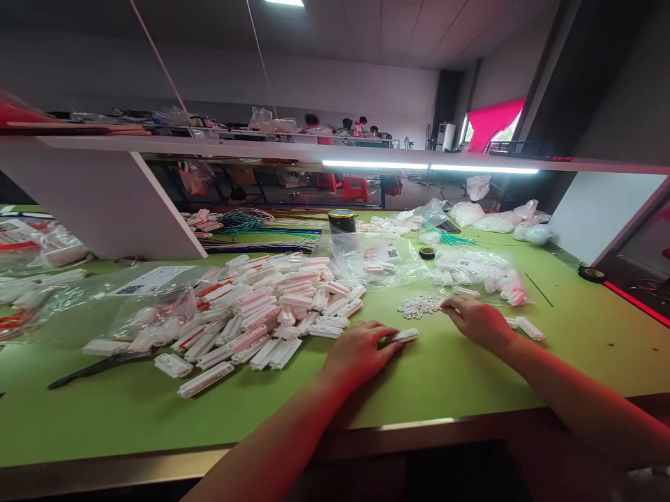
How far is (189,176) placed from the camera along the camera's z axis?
2.424 m

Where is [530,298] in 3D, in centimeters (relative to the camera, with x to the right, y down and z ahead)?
(42.2, 14.4, 40.3)

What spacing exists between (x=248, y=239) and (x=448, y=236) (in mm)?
641

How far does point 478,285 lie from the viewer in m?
0.474

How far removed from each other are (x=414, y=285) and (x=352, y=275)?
0.142 meters

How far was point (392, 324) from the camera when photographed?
0.416 meters

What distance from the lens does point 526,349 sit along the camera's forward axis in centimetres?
24.8

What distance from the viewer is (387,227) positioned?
772 millimetres

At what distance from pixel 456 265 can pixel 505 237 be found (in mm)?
409

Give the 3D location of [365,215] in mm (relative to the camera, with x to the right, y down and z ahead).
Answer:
(131, -203, 987)

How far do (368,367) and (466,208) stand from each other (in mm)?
827

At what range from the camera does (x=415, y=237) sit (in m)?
0.714

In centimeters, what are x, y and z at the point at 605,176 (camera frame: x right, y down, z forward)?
(71.9, -27.5, 42.6)

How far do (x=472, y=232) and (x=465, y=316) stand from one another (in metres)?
0.568

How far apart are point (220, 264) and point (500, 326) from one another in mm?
669

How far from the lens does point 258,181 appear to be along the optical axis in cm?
339.6

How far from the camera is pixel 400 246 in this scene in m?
0.596

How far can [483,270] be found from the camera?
1.501 feet
